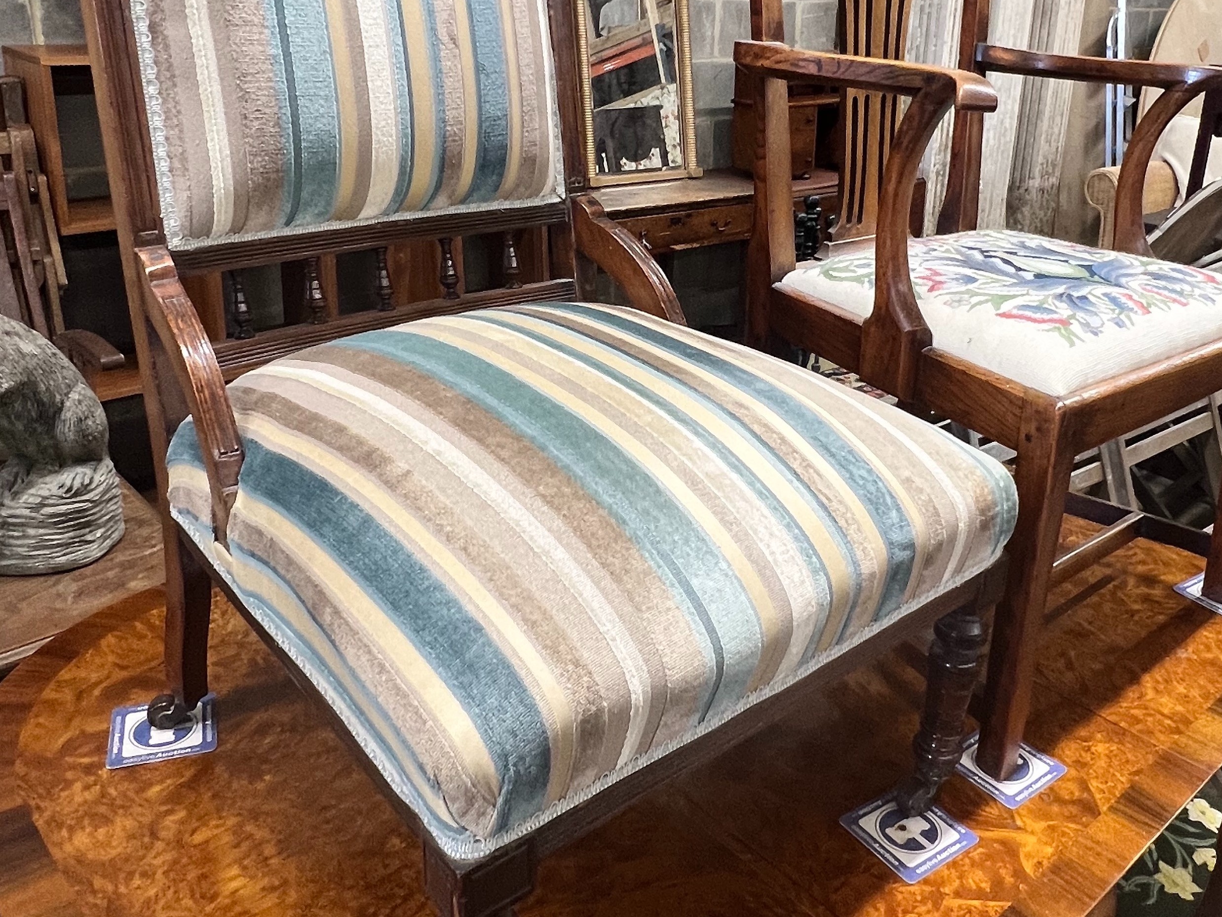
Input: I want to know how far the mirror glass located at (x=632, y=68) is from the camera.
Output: Around 2.81 meters.
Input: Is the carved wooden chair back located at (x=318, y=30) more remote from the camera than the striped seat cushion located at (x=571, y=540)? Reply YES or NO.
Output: YES.
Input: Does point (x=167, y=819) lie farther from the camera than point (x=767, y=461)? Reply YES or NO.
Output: YES.
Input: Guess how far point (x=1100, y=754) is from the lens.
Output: Around 1.51 meters.
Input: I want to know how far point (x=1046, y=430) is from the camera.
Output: Around 1.41 meters.
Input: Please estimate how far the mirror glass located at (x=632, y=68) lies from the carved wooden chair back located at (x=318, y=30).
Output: Around 1.55 meters.
